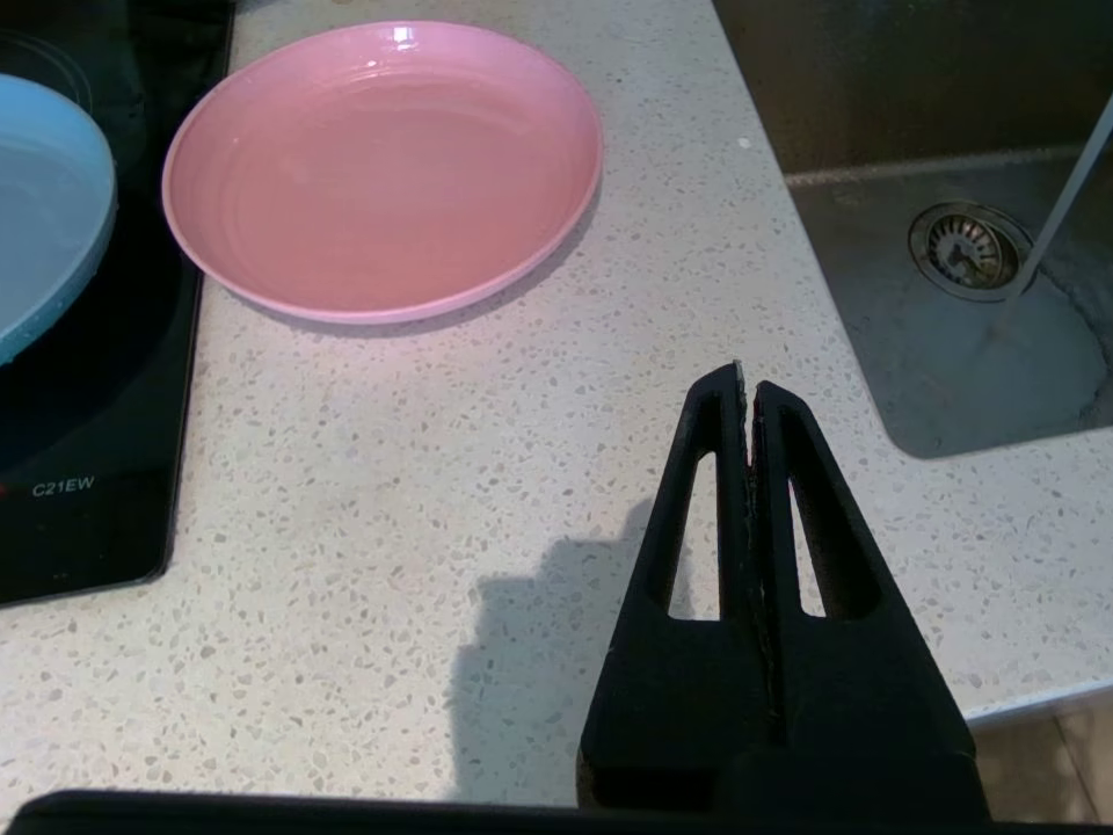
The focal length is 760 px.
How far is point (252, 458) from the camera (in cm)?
28.4
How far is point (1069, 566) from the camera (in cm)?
28.4
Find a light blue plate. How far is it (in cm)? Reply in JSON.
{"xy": [1, 222], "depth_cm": 32.7}
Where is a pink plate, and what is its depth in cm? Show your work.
Location: (383, 169)
Edges: (164, 172), (602, 172)
Size in pixels = 602 - 164 = 438 px
Actual size: about 19.2 cm
Depth = focal length * actual size / size in pixels = 760 * 19.2 / 438 = 33.3 cm
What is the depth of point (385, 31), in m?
0.387
